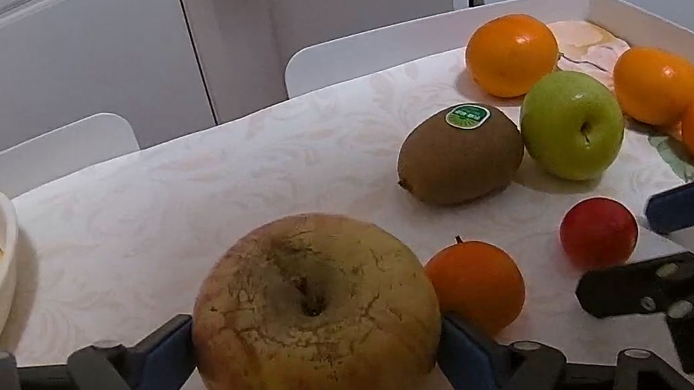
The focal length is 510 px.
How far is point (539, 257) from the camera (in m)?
0.204
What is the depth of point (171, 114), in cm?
122.9
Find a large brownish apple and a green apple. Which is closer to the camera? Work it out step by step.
Large brownish apple: at (318, 320), depth ≈ 12.4 cm
Green apple: at (571, 121), depth ≈ 21.2 cm
Depths: 12.4 < 21.2
Closer: large brownish apple
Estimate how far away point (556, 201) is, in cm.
23.0
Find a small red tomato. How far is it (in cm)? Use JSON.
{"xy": [598, 231], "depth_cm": 18.0}
